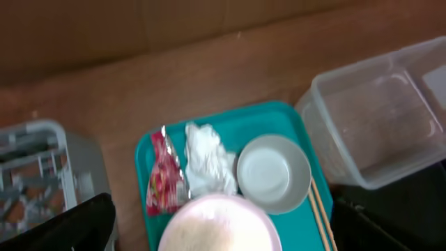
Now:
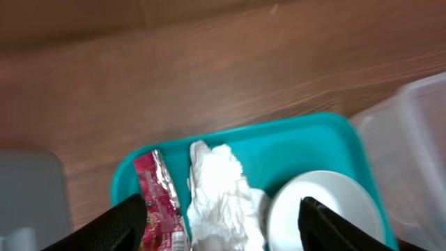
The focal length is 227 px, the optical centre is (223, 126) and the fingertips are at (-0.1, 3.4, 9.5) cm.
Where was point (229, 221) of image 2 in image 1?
[213, 172]
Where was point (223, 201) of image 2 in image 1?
[208, 159]
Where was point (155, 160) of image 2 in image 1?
[163, 135]
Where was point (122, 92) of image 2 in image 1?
[137, 96]
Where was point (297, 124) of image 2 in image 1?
[256, 110]
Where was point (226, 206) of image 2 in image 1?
[210, 163]
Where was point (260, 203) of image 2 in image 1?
[233, 161]
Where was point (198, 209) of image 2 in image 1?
[192, 167]
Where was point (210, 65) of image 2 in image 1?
[196, 75]
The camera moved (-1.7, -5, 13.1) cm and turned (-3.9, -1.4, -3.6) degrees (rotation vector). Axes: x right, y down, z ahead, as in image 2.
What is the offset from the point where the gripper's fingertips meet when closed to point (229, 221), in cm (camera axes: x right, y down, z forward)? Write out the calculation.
Match in image 1: (213, 172)
Lens distortion: small
Without the rotation = (213, 172) rotated by (3.9, 1.4, 3.6) degrees = (216, 156)
Parallax in y = 156 - 221 = -65 px
Pixels from centre = 156 - 126 = 30 px
Depth = (focal length * move down - pixels from centre * move ahead) / parallax = (227 * (-5) - 30 * 13.1) / (-65) = (-1135 - 393) / (-65) = -1528 / (-65) = 23.5 cm
Right of the camera = (x - centre x) * depth / focal length = (229 - 223) * 23.5 / 227 = 0.6 cm
Down from the camera = (y - centre y) * depth / focal length = (221 - 126) * 23.5 / 227 = 9.8 cm
From the fingertips = (right, down, depth) - fingertips = (0.6, 9.8, 23.5) - (-0.1, 3.4, 9.5) = (0.7, 6.4, 14.0) cm
Between the fingers? no
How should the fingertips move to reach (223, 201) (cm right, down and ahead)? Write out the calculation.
Match in image 1: (208, 159)
Lens distortion: small
Without the rotation = (208, 159) rotated by (3.9, 1.4, 3.6) degrees = (212, 143)
Parallax in y = 143 - 201 = -58 px
Pixels from centre = 143 - 126 = 17 px
Depth = (focal length * move down - pixels from centre * move ahead) / parallax = (227 * (-5) - 17 * 13.1) / (-58) = (-1135 - 222.7) / (-58) = -1357.7 / (-58) = 23.4 cm
Right of the camera = (x - centre x) * depth / focal length = (223 - 223) * 23.4 / 227 = 0.0 cm
Down from the camera = (y - centre y) * depth / focal length = (201 - 126) * 23.4 / 227 = 7.7 cm
From the fingertips = (right, down, depth) - fingertips = (0.0, 7.7, 23.4) - (-0.1, 3.4, 9.5) = (0.1, 4.3, 13.9) cm
Between the fingers? no
